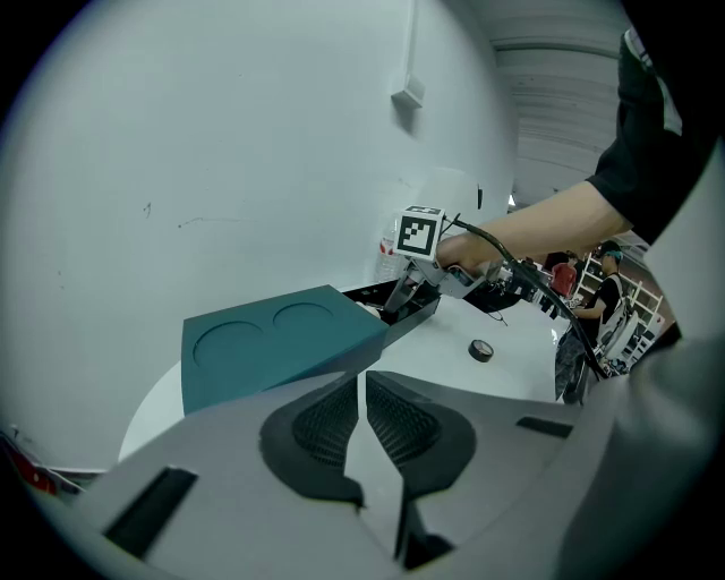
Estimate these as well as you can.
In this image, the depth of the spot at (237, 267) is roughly 28.5 cm.
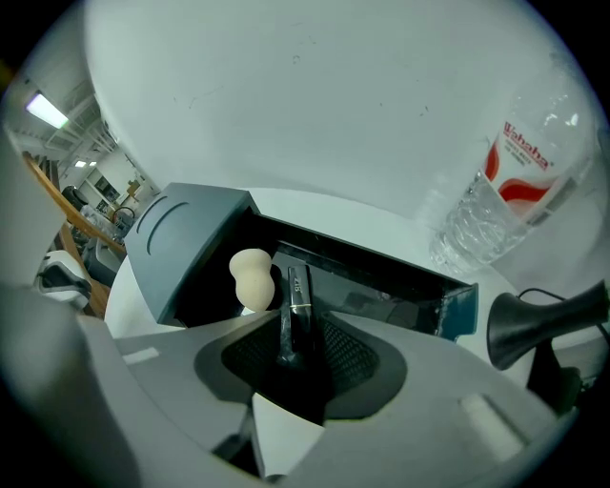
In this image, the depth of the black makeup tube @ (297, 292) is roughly 12.5 cm.
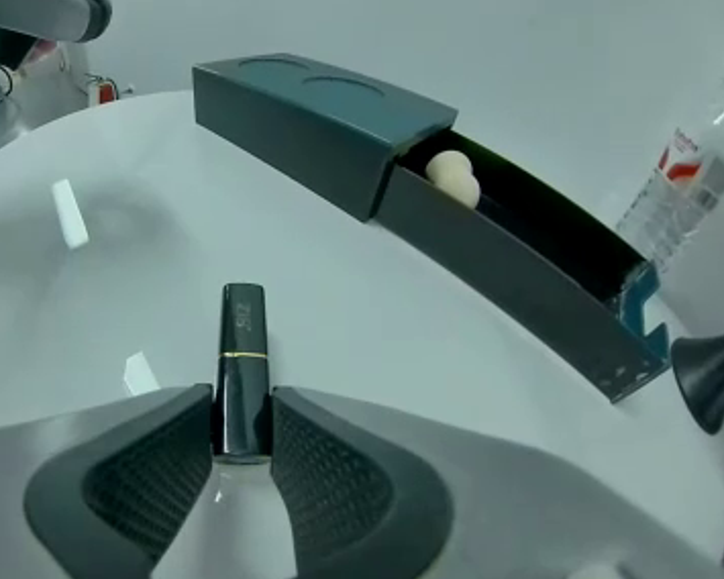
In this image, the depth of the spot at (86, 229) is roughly 16.2 cm.
